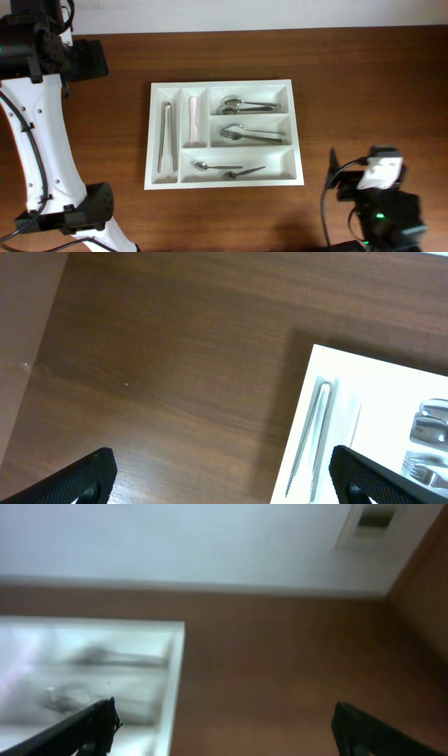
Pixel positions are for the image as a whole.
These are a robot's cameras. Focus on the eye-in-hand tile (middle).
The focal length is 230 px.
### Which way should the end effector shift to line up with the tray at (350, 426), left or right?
Right

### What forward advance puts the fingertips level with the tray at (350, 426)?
26.2 centimetres

